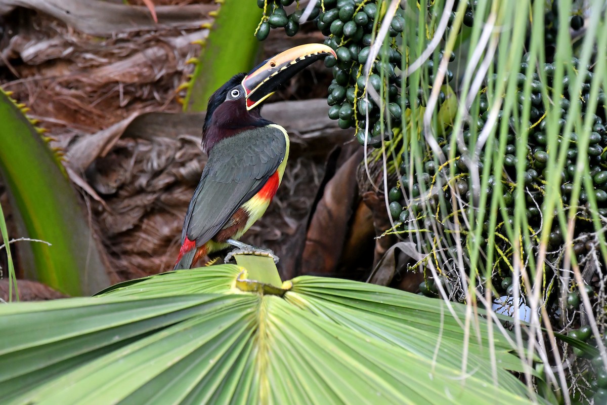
The direct distance between pixel (x=263, y=309) and the bird at (x=241, y=157) works out to 0.261 m.
The z-distance from the camera to the bird at (x=241, y=157) is 0.720 m.
Pixel (x=341, y=187) appears at a camera distance of 0.735 m.
When pixel (x=533, y=198) and pixel (x=50, y=217) are compared by camera distance, the farther is pixel (x=50, y=217).
Relative to the camera, pixel (x=263, y=309) sits at a depth of 0.482 m.
The distance from pixel (x=533, y=198) to pixel (x=50, y=217) is 0.461 m.
